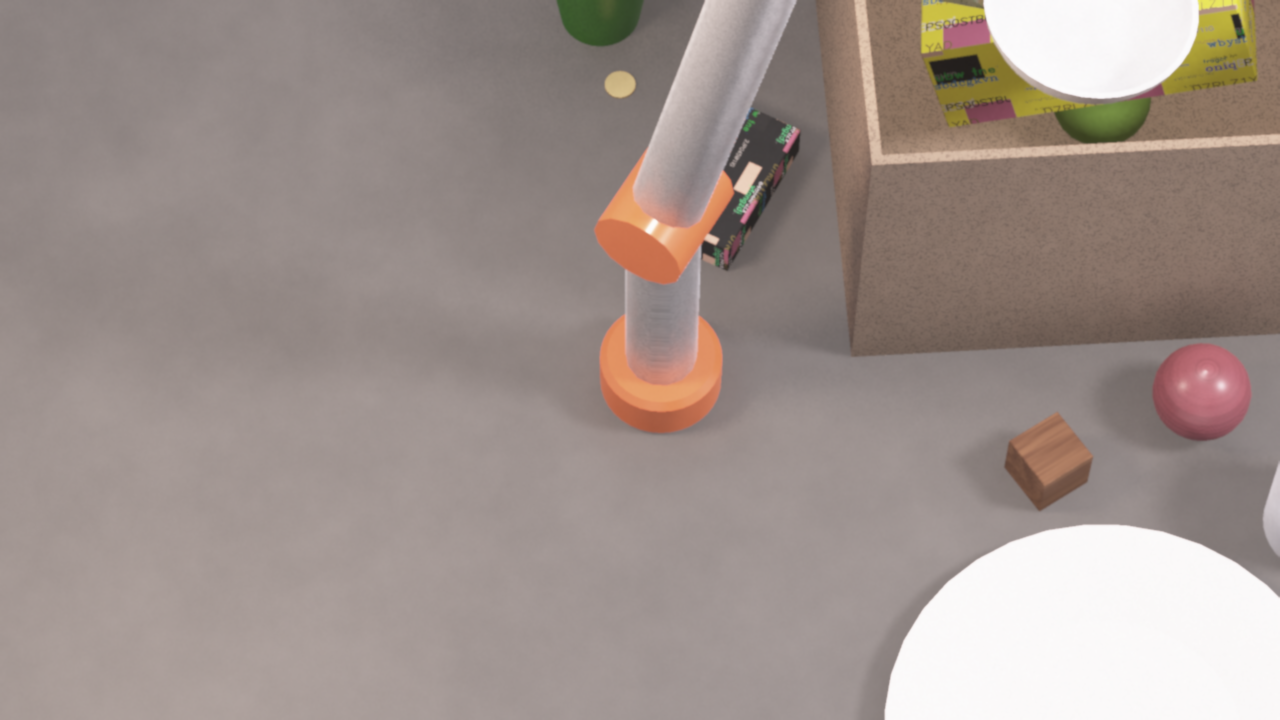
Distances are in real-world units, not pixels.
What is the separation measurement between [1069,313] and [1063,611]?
17.9 cm

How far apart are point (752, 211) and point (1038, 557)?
274mm

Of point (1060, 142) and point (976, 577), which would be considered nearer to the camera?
point (976, 577)

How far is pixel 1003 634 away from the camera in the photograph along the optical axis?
2316 mm

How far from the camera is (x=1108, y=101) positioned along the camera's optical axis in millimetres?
2286

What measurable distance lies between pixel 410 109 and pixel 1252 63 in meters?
0.509

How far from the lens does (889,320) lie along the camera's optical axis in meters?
2.372

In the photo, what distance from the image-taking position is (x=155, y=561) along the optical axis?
2344mm

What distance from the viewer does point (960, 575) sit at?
2324mm

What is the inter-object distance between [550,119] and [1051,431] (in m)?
0.372

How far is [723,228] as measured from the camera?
7.937 ft

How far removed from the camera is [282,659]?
7.596ft

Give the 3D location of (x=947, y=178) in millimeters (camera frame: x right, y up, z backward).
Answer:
(168, 99, -2233)

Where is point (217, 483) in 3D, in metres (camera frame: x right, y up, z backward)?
(-0.244, -0.071, -2.368)

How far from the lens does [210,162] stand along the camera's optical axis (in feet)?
8.102
